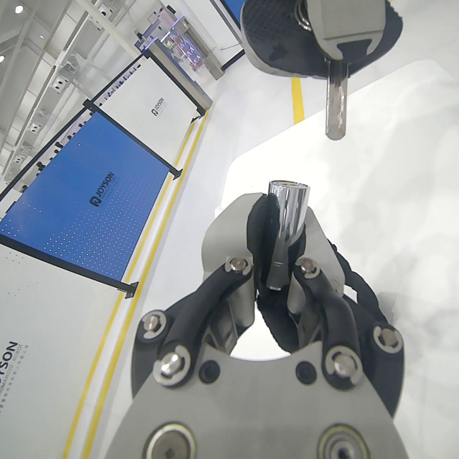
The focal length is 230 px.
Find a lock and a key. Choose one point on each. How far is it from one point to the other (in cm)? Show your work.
Lock: at (290, 204), depth ~ 9.9 cm
Key: at (335, 109), depth ~ 8.4 cm
Difference across the image ~ 3.8 cm
Depth difference = 9.9 - 8.4 = 1.5 cm
Total distance = sqrt(difference across the image**2 + depth difference**2) = sqrt(3.8**2 + 1.5**2) = 4.1 cm
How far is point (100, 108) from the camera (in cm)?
232.5
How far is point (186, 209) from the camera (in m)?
2.254
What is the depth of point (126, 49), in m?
3.812
